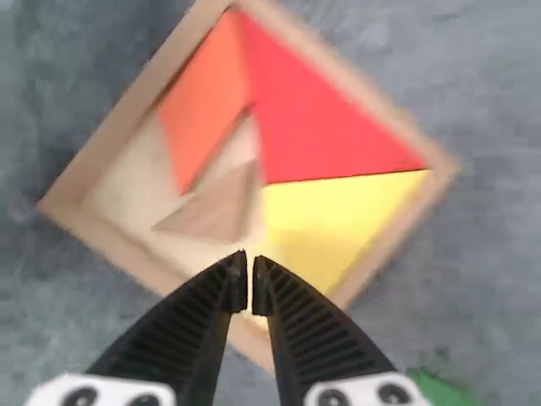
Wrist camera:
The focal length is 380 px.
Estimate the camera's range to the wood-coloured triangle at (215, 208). 15.7 cm
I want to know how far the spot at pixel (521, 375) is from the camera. 18.4 cm
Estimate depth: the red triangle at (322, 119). 15.1 cm
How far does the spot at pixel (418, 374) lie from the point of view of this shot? 17.9 cm
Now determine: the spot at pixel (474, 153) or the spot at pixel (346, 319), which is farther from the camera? the spot at pixel (474, 153)
